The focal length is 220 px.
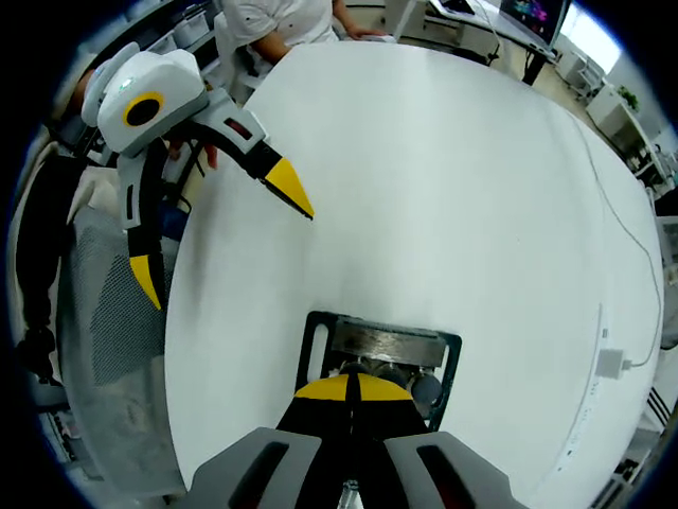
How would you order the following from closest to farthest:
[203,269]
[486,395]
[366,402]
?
[366,402], [486,395], [203,269]

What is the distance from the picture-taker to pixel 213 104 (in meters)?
0.107

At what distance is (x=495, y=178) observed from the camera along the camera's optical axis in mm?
202

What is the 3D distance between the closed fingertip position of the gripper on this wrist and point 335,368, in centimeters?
3.1

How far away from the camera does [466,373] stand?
170mm

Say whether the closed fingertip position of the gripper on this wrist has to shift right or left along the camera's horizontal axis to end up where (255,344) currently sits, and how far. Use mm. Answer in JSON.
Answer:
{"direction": "left", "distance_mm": 92}

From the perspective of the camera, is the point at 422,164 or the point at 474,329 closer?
the point at 474,329

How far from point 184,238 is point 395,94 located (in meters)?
0.331

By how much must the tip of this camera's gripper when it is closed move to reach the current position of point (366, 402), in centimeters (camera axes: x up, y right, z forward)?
(0.6, 0.3, -4.3)

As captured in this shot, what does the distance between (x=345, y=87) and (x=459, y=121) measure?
0.163 m

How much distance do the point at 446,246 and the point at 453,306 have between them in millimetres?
55

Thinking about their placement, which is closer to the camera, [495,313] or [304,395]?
[304,395]

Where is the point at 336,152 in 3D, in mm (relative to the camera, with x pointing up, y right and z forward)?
(126, -14, 220)

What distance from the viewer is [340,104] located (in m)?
0.236

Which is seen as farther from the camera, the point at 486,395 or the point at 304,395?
the point at 486,395

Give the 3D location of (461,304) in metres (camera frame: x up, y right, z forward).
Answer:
(-0.032, 0.100, 0.182)

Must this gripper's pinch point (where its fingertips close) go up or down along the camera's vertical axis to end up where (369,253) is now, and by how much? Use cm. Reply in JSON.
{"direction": "up", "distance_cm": 7.5}

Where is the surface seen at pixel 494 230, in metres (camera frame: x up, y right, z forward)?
(0.039, 0.147, 0.192)

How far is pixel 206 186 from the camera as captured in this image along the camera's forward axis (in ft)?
0.753

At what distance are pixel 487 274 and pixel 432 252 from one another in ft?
0.197

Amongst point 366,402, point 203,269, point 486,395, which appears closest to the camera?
point 366,402

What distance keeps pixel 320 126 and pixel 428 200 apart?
0.510 ft

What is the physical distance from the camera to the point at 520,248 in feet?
0.610

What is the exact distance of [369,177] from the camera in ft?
0.692

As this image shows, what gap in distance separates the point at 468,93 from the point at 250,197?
350 mm

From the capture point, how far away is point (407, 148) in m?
0.215

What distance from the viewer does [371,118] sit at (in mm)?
227
